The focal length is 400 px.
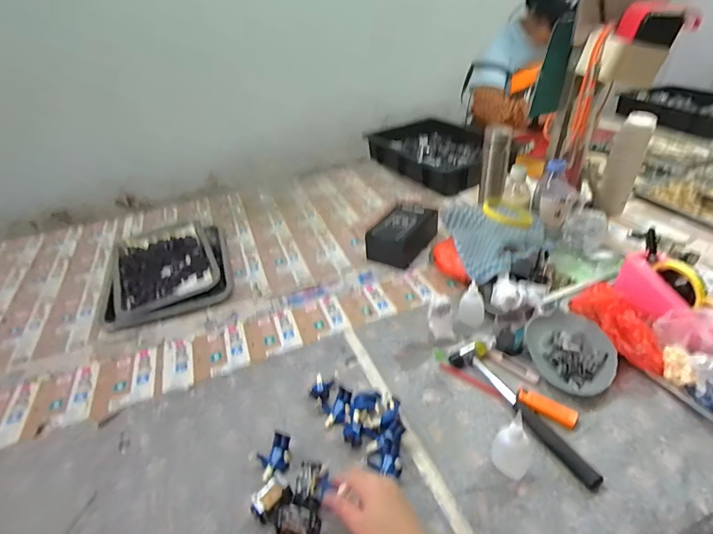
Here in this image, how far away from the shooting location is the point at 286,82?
5.844 ft

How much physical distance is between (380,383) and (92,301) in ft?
2.324

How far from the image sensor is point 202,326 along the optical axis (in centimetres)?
81.4

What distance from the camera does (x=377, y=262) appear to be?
943 mm

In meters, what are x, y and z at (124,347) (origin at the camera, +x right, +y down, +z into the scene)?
(-0.453, 0.158, 0.783)

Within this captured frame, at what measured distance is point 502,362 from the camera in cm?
64.9

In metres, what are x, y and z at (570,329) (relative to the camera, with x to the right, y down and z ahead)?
(0.364, 0.106, 0.681)

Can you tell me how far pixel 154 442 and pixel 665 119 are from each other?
78.64 inches

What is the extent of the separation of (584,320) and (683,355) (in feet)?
0.464

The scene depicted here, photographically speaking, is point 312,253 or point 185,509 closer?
point 185,509

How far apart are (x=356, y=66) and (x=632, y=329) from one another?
6.117 ft

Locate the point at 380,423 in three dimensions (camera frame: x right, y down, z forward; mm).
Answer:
(34, 217, 555)

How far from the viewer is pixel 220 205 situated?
127.5cm

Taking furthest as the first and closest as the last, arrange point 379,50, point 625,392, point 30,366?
1. point 379,50
2. point 30,366
3. point 625,392

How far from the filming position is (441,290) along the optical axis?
841 millimetres

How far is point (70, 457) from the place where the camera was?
1.973 ft

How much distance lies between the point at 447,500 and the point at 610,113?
1980 mm

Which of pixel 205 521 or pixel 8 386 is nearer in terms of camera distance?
pixel 205 521

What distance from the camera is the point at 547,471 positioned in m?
0.505

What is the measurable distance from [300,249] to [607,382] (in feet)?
2.323

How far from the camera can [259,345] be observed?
74.8 cm

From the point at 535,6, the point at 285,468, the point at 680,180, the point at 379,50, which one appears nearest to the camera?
the point at 285,468
